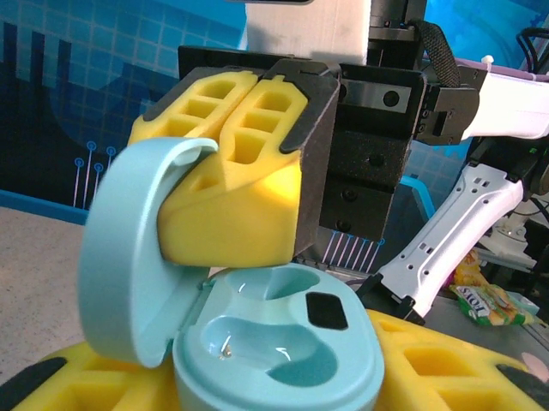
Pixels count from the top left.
> Tell me how far it is between the lid near (129,248) and the pale teal charging case near (279,338).
roughly 3.2 cm
> How far is the point at (76,116) away from the point at (365,73)?
Just about 64.0 cm.
> Does the lid near (129,248) fall at a range of less than 2 cm from the camera? (Y/N)
N
> What's the length of the vector from the point at (30,316) to the point at (104,46)?
Somewhere around 44.5 cm.
> How much distance separates the camera from the point at (266,244)?
It's 8.3 cm away.
